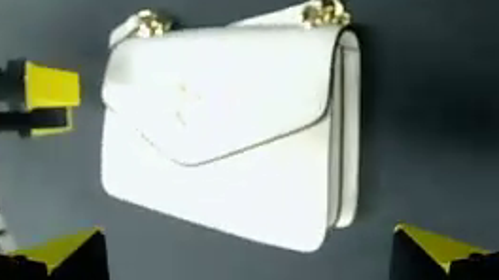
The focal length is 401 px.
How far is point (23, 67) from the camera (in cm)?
21.7
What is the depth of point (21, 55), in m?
0.55
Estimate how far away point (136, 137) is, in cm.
29.8
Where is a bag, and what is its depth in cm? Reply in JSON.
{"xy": [229, 131], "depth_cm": 24.6}
